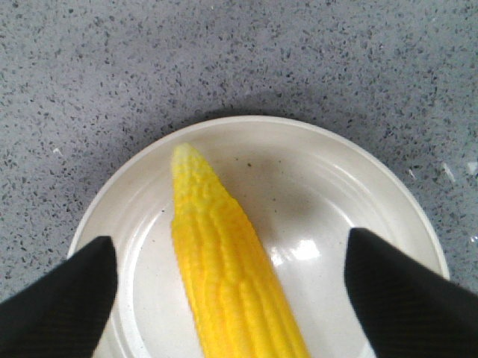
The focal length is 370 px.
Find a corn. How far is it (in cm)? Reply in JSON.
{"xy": [237, 302], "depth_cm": 14.7}
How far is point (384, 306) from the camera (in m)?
0.097
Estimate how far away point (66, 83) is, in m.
0.216
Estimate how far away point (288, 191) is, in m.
0.205
